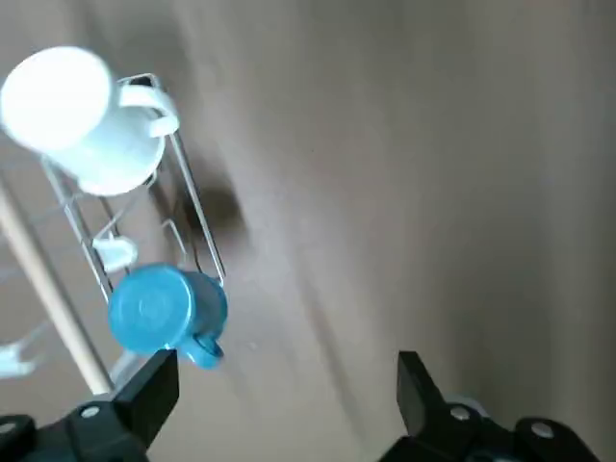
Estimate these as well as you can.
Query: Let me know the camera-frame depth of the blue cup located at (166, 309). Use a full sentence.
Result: Relative to the camera, the blue cup located at (166, 309) sits at a depth of 10.5 in.
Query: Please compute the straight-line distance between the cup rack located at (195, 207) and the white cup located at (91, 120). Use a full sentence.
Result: The actual distance between the cup rack located at (195, 207) and the white cup located at (91, 120) is close to 7.5 in.
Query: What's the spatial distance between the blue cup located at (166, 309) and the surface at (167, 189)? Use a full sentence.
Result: In the real scene, the blue cup located at (166, 309) and the surface at (167, 189) are separated by 6.6 in, point to point.
